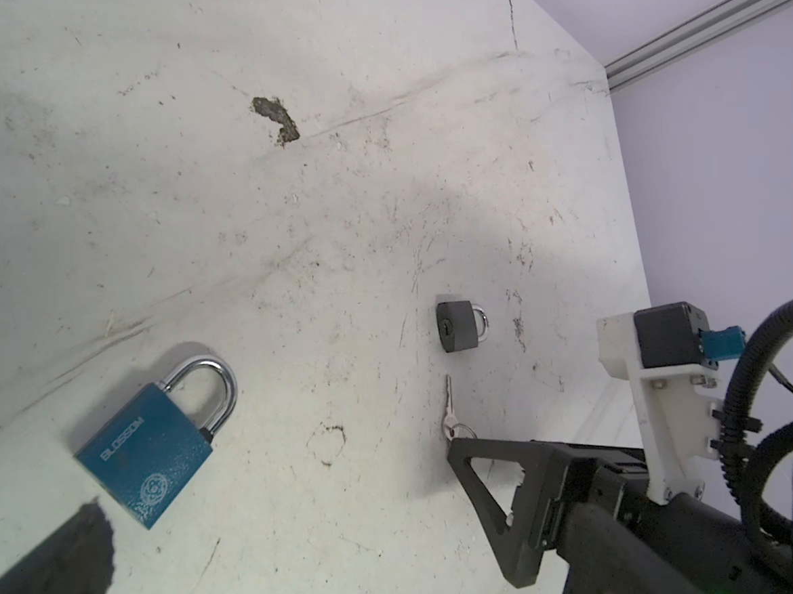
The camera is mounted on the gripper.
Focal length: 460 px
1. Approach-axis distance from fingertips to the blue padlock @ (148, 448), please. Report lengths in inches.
2.6 inches.
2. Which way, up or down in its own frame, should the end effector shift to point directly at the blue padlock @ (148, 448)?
Down.
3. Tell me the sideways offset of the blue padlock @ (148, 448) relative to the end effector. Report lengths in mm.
72 millimetres to the left.
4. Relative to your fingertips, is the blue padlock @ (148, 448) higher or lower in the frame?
Higher.
